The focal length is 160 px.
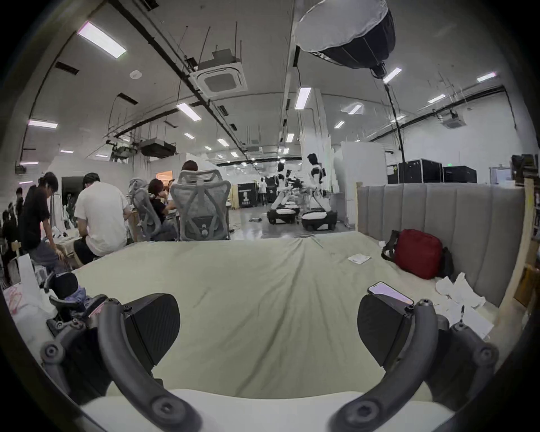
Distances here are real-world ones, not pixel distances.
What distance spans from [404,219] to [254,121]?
23.893 feet

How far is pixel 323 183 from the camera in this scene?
3.28m

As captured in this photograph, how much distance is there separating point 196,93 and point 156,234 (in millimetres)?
3646

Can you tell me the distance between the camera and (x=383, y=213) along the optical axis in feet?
2.58

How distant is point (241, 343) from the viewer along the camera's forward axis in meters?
0.29

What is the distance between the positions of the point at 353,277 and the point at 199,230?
1218 mm

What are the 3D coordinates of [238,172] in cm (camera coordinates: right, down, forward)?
(-148.4, -207.9, 734.3)

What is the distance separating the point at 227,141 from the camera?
6.96 m

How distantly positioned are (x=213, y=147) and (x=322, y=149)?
16.612ft

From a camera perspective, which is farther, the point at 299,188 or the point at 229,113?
the point at 229,113

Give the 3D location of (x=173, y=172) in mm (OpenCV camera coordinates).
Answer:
(-4191, -1899, 5992)

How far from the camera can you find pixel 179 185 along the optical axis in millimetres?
1104

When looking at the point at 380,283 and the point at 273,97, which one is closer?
the point at 380,283

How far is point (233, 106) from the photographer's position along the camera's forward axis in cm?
550.4

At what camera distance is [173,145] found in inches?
237.83

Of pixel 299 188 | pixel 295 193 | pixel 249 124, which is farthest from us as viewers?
pixel 249 124

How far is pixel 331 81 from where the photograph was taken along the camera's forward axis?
4.16 m

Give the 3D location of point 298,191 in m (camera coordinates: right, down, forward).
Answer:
(0.706, -0.619, 3.868)

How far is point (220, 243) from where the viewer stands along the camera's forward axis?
3.588 feet

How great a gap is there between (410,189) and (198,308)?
98.7cm

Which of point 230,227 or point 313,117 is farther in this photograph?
point 313,117

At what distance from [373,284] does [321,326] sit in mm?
260

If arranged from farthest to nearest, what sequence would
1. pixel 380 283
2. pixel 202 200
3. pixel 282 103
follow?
pixel 282 103 → pixel 202 200 → pixel 380 283
